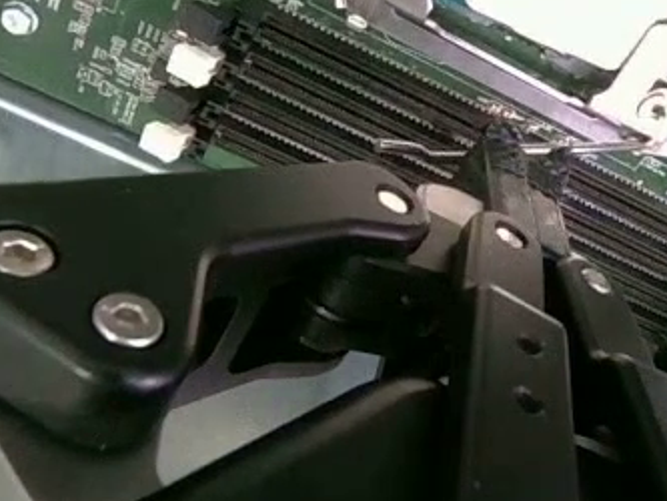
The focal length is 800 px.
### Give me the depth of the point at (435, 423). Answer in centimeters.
around 8.3 centimeters

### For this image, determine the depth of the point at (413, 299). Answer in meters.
around 0.112 meters

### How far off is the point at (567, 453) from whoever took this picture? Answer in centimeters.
around 7.7 centimeters

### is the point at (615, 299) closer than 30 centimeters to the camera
yes

